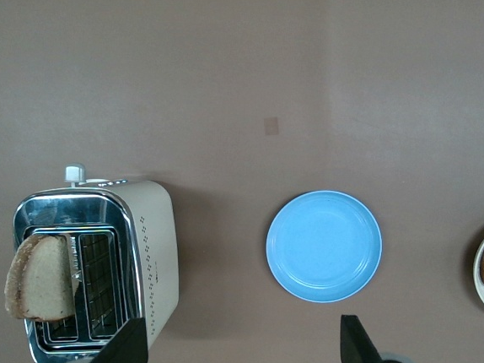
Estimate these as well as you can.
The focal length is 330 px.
how much do i slide the jaws over and up or down so they're lined up on the toaster
Report lengths in cm. Roughly is fine.
17 centimeters to the left; 1 centimeter up

Looking at the image, does the blue plate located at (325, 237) sit to the right of the end effector?
yes

How far away along the pointing direction is the toaster from the gripper fingertips? Report lengths in cm. Roughly is fine.
23 centimeters

Going 20 centimeters along the direction the fingers point: short of the blue plate still?
yes

